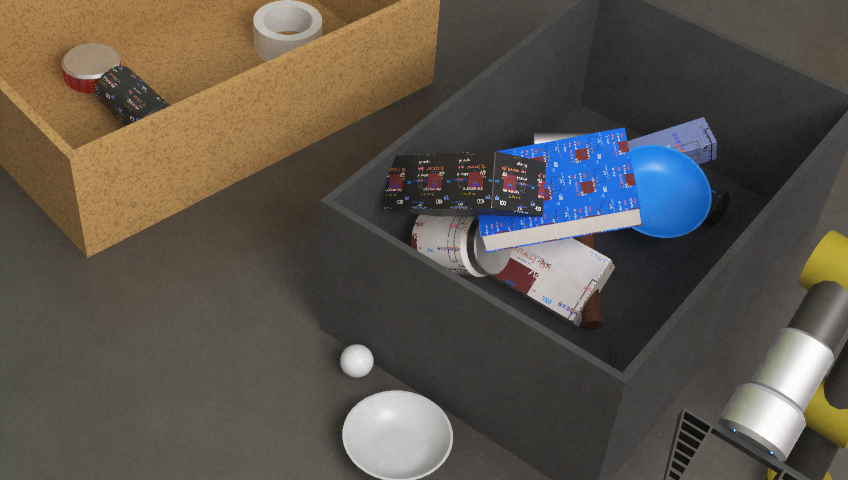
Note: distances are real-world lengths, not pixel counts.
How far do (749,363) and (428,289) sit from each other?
1.500ft

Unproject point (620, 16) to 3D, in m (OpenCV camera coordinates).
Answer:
(0.275, -0.313, 1.779)

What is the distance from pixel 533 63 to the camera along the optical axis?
5.581 ft

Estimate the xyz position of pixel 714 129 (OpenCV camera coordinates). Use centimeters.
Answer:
(40.9, -15.5, 178.6)

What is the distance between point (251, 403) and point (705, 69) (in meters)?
0.767

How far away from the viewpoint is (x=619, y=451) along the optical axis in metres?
1.408

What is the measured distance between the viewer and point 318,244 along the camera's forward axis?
1.681 metres

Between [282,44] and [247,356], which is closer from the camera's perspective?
[247,356]

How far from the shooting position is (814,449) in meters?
1.356

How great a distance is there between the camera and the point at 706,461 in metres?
1.475

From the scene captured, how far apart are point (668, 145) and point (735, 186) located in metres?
0.157

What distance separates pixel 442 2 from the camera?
2088mm

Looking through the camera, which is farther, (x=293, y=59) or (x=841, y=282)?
(x=293, y=59)

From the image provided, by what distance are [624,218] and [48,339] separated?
706mm

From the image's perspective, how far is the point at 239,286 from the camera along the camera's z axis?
5.315 feet

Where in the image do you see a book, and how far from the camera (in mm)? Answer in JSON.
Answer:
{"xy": [573, 192], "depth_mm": 1485}

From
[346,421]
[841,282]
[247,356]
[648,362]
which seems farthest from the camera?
[247,356]

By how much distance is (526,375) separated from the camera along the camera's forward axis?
1.363 meters
